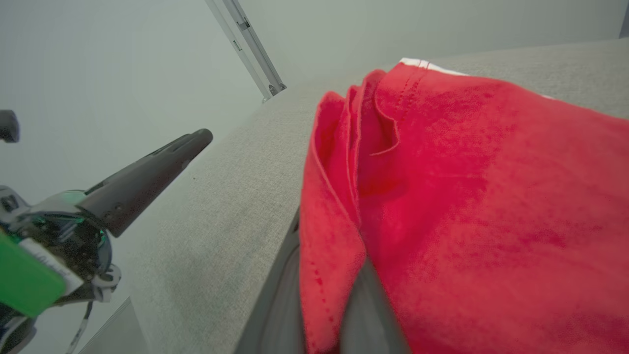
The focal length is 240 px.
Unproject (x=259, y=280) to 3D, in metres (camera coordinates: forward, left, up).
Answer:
(0.196, 0.045, -0.085)

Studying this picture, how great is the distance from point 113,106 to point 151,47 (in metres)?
0.192

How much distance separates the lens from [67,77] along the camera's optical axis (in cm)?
52.5

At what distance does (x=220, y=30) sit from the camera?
2.569ft

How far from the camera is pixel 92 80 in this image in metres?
0.561

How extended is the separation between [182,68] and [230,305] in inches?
29.36

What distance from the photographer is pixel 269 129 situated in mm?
395

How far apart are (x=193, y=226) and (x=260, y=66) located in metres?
0.791

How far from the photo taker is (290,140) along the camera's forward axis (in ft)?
1.074

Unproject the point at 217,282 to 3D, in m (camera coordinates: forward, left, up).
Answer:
(0.218, 0.088, -0.097)

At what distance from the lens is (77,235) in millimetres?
118

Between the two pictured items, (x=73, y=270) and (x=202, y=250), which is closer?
(x=73, y=270)

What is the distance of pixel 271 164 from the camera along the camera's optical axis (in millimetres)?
307

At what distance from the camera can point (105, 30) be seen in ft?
1.853

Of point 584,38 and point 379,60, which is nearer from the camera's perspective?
point 584,38

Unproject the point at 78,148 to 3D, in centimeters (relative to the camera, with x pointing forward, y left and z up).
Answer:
(55.7, 56.6, 6.5)

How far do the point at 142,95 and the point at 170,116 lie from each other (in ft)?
0.291

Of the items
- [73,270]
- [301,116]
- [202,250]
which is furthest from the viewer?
[301,116]

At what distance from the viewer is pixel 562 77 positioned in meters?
0.206

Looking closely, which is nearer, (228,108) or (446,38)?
(446,38)

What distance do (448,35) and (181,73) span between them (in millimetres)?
722

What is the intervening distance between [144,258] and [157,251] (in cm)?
2.6

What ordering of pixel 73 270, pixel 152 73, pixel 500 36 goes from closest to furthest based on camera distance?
pixel 73 270, pixel 500 36, pixel 152 73
